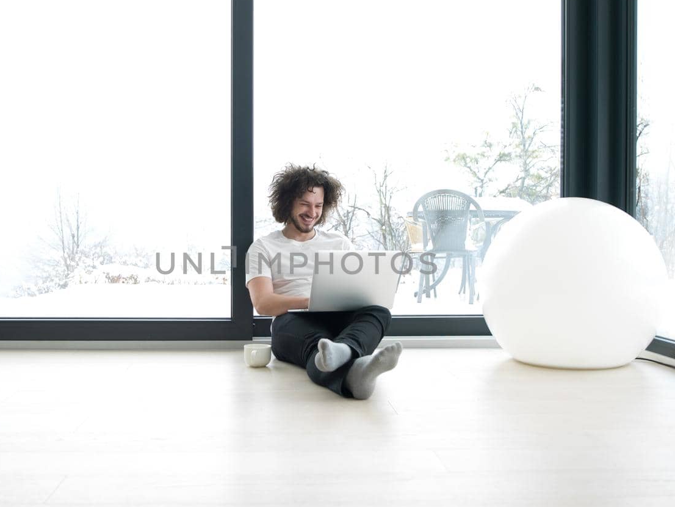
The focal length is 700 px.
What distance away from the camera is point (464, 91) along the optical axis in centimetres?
343

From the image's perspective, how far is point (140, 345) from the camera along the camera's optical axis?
3122mm

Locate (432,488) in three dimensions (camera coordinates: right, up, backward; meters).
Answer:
(0.19, -0.47, -1.41)

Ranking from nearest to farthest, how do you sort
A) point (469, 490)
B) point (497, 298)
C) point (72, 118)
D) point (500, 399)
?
point (469, 490)
point (500, 399)
point (497, 298)
point (72, 118)

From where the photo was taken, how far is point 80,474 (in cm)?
145

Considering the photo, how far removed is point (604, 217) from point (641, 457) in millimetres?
1157

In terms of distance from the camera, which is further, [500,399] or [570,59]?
[570,59]

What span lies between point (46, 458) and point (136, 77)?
2149 mm

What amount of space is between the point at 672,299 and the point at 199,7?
2.44m

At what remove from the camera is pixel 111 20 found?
3.23 m

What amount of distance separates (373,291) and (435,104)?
1.23 m

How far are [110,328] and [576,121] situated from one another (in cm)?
239

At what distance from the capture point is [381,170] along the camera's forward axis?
3.39 m

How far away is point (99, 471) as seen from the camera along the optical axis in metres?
1.47

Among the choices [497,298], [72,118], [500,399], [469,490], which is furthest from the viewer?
[72,118]

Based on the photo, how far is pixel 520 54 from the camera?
345cm

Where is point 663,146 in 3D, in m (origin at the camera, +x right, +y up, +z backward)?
(1.35, 0.44, -3.01)

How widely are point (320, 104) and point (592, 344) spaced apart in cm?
162

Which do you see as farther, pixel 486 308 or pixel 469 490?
pixel 486 308

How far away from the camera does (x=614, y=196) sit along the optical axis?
3301 millimetres

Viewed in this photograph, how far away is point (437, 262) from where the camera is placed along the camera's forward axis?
11.3 ft

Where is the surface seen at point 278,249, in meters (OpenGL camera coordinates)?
(-0.24, 0.02, -2.87)

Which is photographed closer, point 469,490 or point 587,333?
point 469,490
